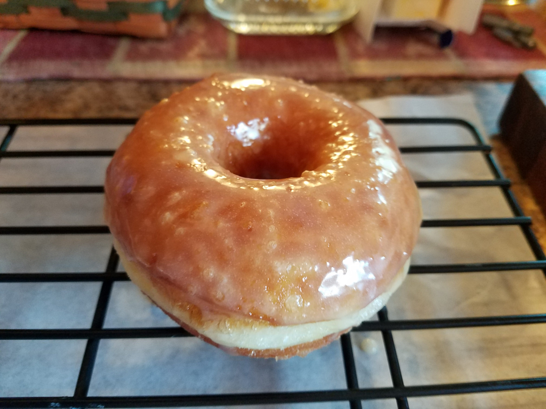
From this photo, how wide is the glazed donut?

8.3 centimetres.

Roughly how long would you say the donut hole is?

3.9 centimetres.

